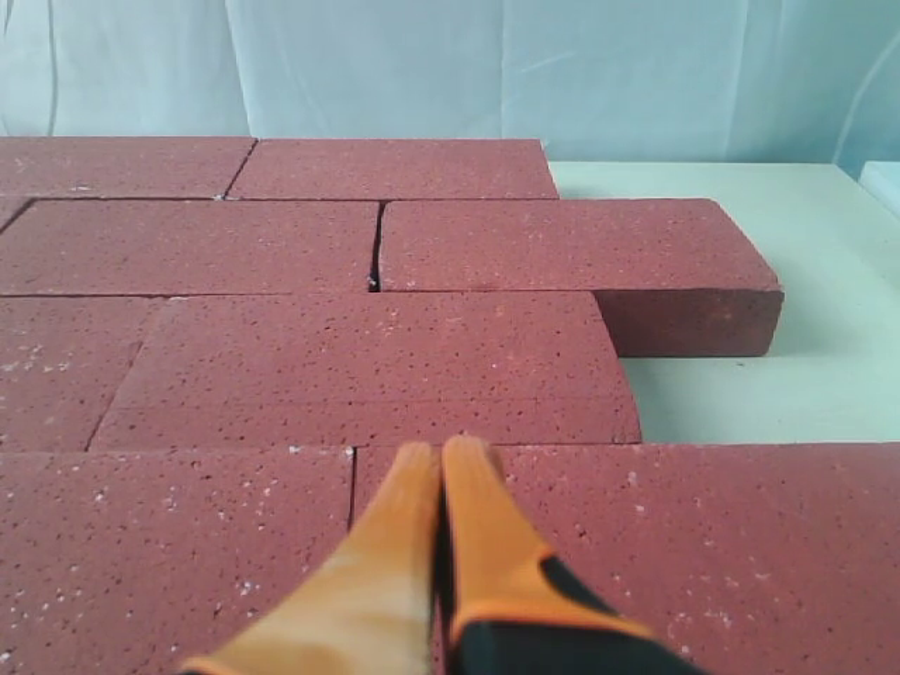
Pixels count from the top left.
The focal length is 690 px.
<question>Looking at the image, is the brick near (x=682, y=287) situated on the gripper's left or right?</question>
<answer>Right</answer>
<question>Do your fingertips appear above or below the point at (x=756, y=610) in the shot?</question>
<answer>Above</answer>
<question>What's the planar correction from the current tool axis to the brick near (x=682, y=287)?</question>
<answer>5.4 inches right, then 2.2 inches down</answer>
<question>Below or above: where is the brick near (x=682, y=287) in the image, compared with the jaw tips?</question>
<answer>Above</answer>
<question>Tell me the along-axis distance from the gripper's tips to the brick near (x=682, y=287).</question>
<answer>10.7 inches</answer>
